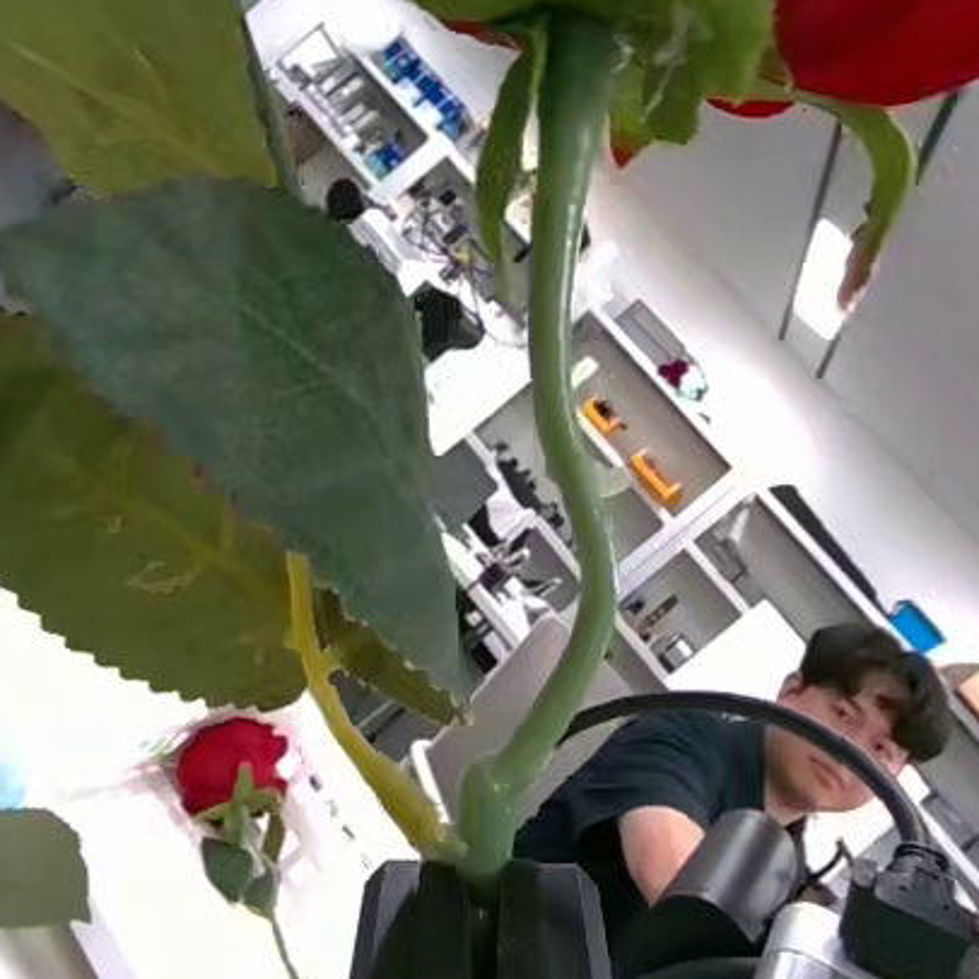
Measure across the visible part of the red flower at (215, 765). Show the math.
Actual span ~ 8.5 cm
Edge pixels: (177, 775), (284, 748)
Span in pixels = sqrt((284 - 177)**2 + (775 - 748)**2) = 110 px
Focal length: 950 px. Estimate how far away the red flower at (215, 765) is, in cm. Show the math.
Depth = focal length * actual span / span in pixels = 950 * 8.5 / 110 = 73.4 cm
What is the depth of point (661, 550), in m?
5.809
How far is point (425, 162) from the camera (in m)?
6.654
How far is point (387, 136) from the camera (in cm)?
676.2
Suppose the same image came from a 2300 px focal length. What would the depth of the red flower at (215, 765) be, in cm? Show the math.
Depth = focal length * actual span / span in pixels = 2300 * 8.5 / 110 = 177.7 cm
